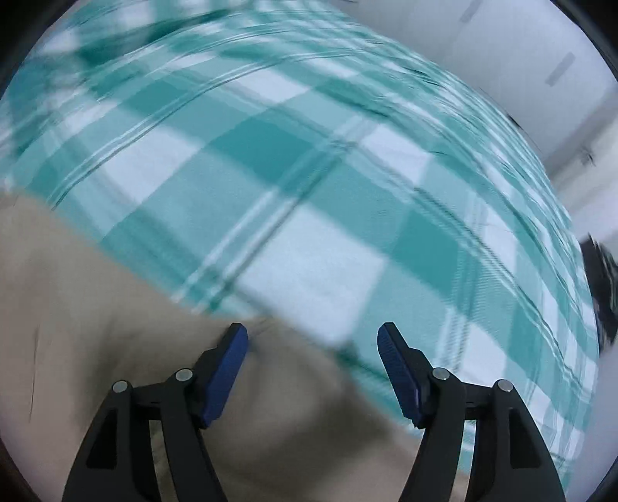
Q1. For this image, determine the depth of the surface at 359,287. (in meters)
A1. 0.151 m

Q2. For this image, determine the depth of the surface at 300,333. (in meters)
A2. 0.130 m

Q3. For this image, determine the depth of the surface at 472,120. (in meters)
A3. 0.412 m

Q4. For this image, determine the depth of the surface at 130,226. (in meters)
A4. 0.125 m

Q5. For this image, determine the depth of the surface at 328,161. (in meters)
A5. 0.189 m

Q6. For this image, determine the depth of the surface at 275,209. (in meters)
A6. 0.158 m

